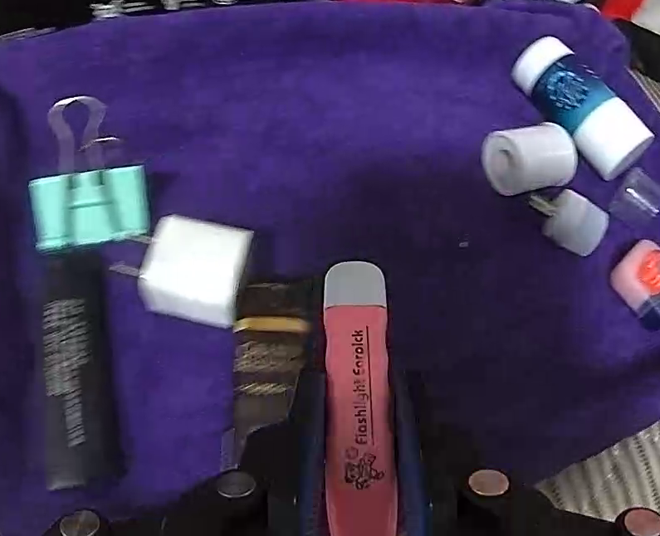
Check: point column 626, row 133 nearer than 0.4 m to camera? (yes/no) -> yes
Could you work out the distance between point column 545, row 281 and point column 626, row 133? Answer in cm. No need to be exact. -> 9 cm
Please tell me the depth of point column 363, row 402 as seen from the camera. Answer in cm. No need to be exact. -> 11 cm
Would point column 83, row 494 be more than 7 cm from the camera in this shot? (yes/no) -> yes
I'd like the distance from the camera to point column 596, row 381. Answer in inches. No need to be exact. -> 7 in
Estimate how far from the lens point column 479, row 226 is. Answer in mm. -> 205 mm
